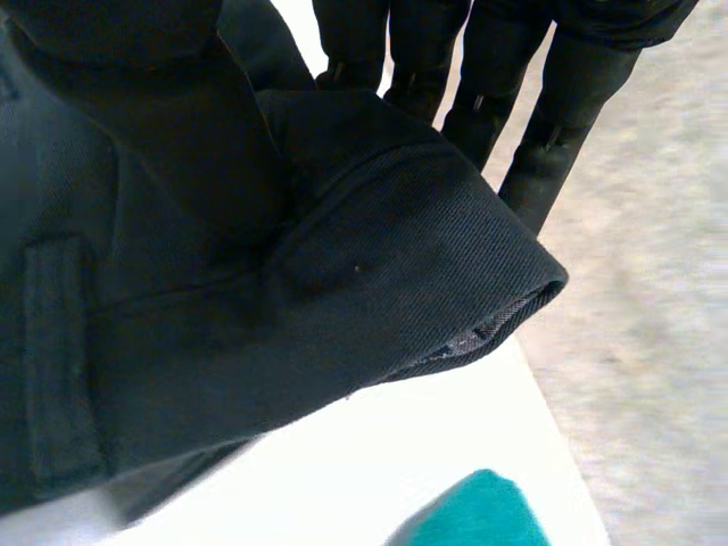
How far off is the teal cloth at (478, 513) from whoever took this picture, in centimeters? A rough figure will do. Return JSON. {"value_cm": 34}
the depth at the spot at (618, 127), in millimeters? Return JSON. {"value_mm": 518}
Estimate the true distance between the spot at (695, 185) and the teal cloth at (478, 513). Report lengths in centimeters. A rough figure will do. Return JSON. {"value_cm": 41}
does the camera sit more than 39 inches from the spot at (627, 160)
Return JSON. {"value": false}
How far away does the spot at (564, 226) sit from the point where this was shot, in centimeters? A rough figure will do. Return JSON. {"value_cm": 56}
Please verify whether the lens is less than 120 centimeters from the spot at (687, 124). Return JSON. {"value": true}
